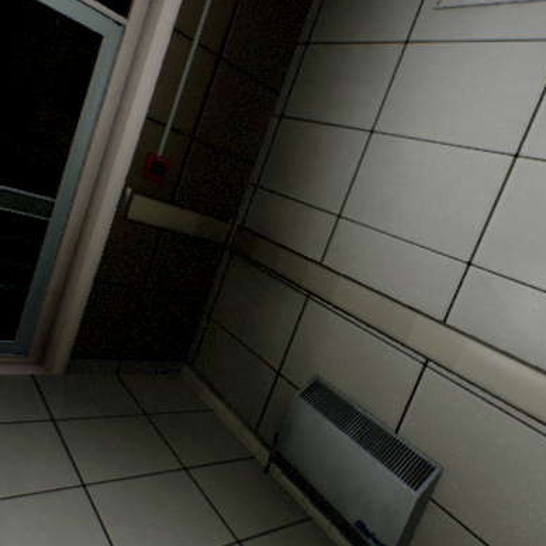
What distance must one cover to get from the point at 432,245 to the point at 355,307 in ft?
1.61

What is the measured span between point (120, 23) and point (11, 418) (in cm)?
210

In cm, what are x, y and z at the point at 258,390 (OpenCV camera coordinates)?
(-8, 72, 274)

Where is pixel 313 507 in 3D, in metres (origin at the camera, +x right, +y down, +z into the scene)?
(0.21, 1.20, 2.27)

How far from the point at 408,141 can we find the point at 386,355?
1.07 m

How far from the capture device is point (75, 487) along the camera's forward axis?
196 cm

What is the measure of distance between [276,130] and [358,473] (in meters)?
2.16

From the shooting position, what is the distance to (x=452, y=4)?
7.09 feet

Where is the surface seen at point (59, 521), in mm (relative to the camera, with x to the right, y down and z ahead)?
(-803, 947, 1764)

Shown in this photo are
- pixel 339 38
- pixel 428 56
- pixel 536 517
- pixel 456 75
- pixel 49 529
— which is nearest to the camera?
pixel 536 517

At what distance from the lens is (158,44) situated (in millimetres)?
2499

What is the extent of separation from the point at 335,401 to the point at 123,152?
1.78 m

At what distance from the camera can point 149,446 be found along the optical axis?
239 cm

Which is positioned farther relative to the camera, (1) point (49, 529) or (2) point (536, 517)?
(1) point (49, 529)

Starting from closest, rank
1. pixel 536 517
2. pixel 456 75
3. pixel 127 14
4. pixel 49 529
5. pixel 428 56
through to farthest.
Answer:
1. pixel 536 517
2. pixel 49 529
3. pixel 456 75
4. pixel 428 56
5. pixel 127 14

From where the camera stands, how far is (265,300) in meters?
2.83

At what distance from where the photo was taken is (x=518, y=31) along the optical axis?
191 centimetres

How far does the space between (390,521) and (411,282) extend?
1.04 meters

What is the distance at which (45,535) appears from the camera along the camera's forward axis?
1.69 metres

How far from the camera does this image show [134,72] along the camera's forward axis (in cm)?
255

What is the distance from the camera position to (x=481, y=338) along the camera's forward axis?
71.0 inches

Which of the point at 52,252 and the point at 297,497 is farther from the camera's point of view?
the point at 52,252

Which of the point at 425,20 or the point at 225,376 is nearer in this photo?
the point at 425,20
